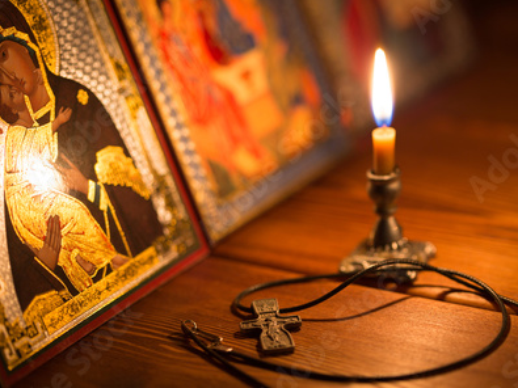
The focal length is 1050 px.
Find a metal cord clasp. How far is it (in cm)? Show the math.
Position in the image: (203, 337)
Endpoints: (182, 324), (231, 350)
Size in the image = sqrt((231 - 182)^2 + (350 - 324)^2) = 55 px
True size: about 1.7 cm
Depth = focal length * true size / size in the image = 1050 * 1.7 / 55 = 32.5 cm
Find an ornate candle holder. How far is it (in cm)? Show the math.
Position in the image: (386, 232)
Endpoints: (384, 174), (392, 275)
Size in the image = sqrt((392 - 384)^2 + (275 - 174)^2) = 101 px
True size: about 3.4 cm
Depth = focal length * true size / size in the image = 1050 * 3.4 / 101 = 35.3 cm
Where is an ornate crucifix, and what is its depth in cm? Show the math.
Position in the image: (272, 327)
Endpoints: (253, 300), (290, 351)
Size in the image = sqrt((290 - 253)^2 + (351 - 300)^2) = 63 px
True size: about 1.9 cm
Depth = focal length * true size / size in the image = 1050 * 1.9 / 63 = 31.7 cm
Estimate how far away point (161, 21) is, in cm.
37.8
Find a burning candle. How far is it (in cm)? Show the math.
Position in the image: (382, 117)
Endpoints: (379, 49), (384, 173)
Size in the image = sqrt((384 - 379)^2 + (173 - 49)^2) = 124 px
True size: about 4.0 cm
Depth = focal length * true size / size in the image = 1050 * 4.0 / 124 = 33.9 cm
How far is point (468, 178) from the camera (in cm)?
40.6
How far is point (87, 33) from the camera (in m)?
0.35
